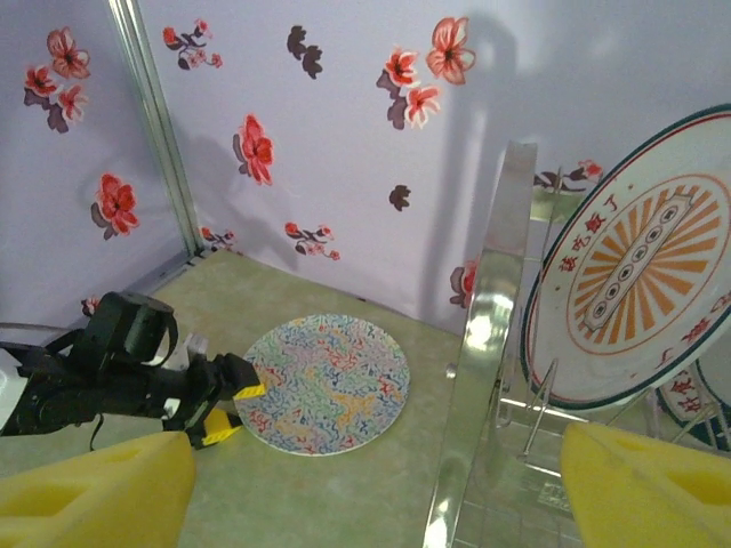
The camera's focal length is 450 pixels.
L/R offset to the dish rack at 493,307 from the tips in cm?
5.4 right

